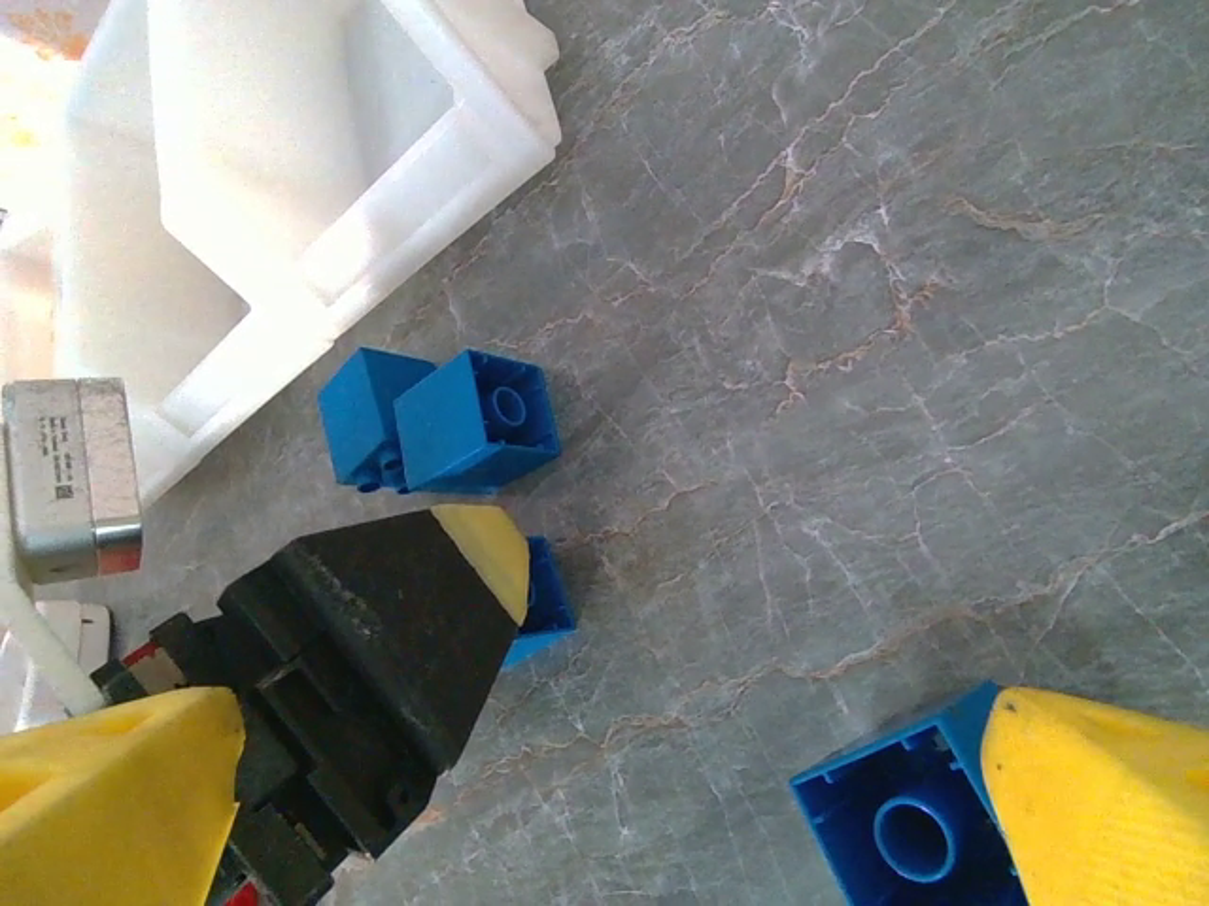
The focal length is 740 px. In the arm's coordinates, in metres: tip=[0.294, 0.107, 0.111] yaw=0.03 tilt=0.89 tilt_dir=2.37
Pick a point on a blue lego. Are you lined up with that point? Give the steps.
Blue lego: at (907, 831)
Going straight down, the gripper lands at: (893, 649)
Gap right in the image ≈ 0.013 m
Gap up in the image ≈ -0.026 m
Image right, in the arm's axes = (cos(yaw), sin(yaw)) = (cos(0.03), sin(0.03)) = (1.000, 0.030)
Image up, in the arm's axes = (-sin(yaw), cos(yaw)) = (-0.030, 1.000)
Move = gap right × image right + gap up × image up = 0.013 × (1.000, 0.030) + (-0.026) × (-0.030, 1.000) = (0.014, -0.026) m
New position = tip + move = (0.294, 0.107) + (0.014, -0.026) = (0.308, 0.081) m
Distance to move = √(0.014² + (-0.026)²) = 0.030 m
Lined up (within 0.02 m)? 0.030 ≥ 0.02, so no
